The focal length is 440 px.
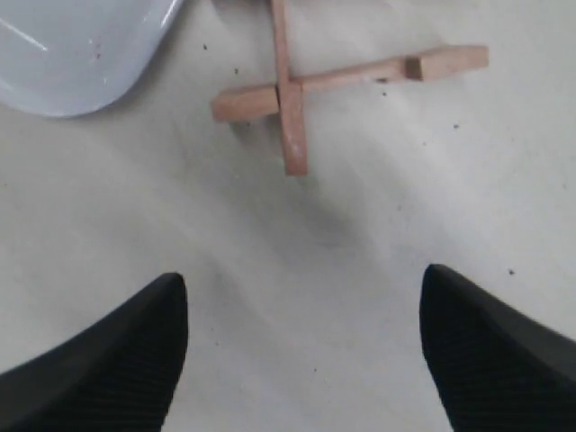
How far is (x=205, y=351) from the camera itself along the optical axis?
0.546ft

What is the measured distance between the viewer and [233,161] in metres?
0.149

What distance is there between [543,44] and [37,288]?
7.40 inches

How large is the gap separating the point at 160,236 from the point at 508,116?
0.407 ft

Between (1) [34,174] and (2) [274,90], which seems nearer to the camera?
(2) [274,90]

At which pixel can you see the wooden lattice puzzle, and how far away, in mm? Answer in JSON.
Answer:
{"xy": [290, 85], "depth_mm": 124}

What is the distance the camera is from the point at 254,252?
15.7cm

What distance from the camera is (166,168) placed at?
5.83 inches

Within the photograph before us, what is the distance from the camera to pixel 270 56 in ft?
0.460

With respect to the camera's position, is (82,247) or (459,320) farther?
(82,247)

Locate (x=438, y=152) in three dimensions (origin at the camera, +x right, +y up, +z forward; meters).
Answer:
(0.051, 0.015, 0.151)

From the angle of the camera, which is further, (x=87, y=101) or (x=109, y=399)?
(x=87, y=101)

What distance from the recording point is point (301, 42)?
0.140 metres

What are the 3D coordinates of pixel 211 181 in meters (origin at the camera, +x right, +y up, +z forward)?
(-0.025, 0.006, 0.150)

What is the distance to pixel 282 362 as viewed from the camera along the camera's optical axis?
0.556 feet

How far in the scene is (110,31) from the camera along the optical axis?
0.135 meters

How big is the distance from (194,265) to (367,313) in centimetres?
6.6

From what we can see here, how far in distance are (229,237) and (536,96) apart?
0.113 m
